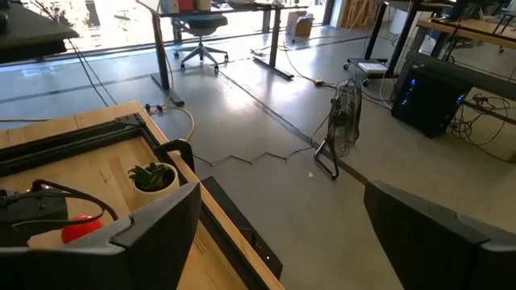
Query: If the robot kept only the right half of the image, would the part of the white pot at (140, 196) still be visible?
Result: no
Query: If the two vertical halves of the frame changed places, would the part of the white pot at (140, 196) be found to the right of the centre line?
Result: yes
